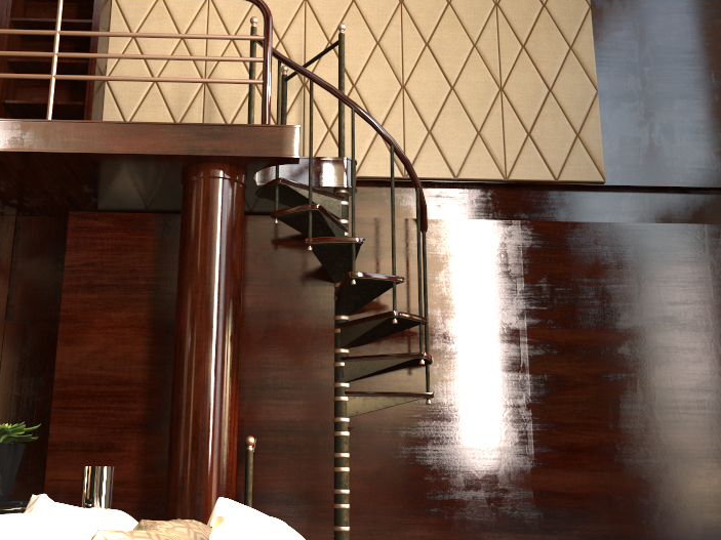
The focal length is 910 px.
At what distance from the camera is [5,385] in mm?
4900

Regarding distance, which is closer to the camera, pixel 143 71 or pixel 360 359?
pixel 360 359

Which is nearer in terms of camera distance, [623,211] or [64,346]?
[64,346]

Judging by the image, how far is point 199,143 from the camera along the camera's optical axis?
4232 millimetres

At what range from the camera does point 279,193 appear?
4.56 meters

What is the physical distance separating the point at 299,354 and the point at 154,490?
0.94 meters

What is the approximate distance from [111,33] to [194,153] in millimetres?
776

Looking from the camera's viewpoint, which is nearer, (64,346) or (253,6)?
(64,346)

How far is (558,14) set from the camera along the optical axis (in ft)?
18.8

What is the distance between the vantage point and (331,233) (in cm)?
450

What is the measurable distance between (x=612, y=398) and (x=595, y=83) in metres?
2.07

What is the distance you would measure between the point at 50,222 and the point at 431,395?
2.38 meters

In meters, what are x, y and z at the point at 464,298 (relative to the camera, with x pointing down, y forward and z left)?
(0.14, 4.67, -0.52)

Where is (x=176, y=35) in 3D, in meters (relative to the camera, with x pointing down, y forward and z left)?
(-1.16, 4.39, 0.90)

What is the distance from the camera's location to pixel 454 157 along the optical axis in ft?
17.9

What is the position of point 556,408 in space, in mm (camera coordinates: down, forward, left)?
(678, 4579, -960)

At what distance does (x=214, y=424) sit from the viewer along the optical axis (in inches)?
159

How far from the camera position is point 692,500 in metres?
4.53

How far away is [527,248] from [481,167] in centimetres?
86

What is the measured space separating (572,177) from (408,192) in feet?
3.21

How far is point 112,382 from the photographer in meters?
4.41
